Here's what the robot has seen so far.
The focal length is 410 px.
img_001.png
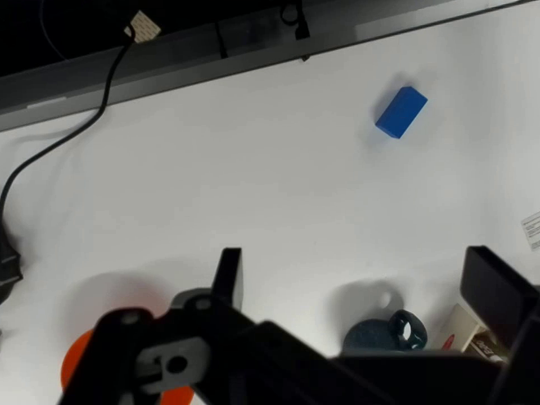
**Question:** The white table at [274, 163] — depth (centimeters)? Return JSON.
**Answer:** {"result_cm": 54.9}

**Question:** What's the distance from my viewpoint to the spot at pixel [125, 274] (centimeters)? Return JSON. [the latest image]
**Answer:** {"result_cm": 58.2}

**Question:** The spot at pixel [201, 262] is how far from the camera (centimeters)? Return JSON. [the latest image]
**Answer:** {"result_cm": 58.0}

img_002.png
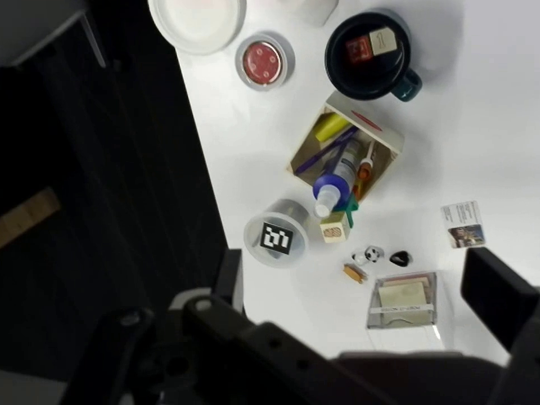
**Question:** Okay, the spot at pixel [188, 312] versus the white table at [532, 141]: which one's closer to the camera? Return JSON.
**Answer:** {"result": "spot at pixel [188, 312]"}

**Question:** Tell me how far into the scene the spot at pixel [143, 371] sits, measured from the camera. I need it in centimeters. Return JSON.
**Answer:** {"result_cm": 10.4}

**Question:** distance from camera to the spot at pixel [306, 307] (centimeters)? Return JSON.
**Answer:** {"result_cm": 87.5}

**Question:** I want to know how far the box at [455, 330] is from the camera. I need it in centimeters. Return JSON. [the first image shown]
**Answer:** {"result_cm": 59.4}

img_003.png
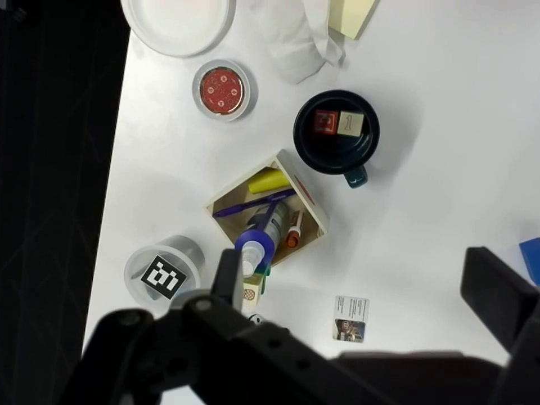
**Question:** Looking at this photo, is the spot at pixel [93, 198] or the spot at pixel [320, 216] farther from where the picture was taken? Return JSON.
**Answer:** {"result": "spot at pixel [93, 198]"}

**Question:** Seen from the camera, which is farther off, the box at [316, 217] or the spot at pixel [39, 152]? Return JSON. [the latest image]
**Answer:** {"result": "spot at pixel [39, 152]"}

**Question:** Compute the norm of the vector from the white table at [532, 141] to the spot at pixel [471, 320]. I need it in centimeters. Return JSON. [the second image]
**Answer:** {"result_cm": 35.4}

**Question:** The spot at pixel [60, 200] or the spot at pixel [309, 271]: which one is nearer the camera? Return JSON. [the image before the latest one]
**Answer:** {"result": "spot at pixel [309, 271]"}

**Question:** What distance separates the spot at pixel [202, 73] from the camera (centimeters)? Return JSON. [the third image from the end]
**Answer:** {"result_cm": 53.4}

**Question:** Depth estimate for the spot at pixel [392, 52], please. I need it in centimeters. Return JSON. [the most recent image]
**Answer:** {"result_cm": 54.1}

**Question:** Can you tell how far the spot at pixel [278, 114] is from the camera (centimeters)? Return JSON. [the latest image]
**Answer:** {"result_cm": 59.3}

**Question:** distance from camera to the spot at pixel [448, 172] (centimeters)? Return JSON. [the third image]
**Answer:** {"result_cm": 57.5}

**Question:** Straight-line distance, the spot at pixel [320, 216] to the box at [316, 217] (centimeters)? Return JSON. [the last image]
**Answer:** {"result_cm": 2.0}

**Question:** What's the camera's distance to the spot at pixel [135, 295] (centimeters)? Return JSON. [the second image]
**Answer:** {"result_cm": 234.2}

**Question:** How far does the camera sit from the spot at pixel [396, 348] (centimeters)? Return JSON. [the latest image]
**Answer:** {"result_cm": 67.4}

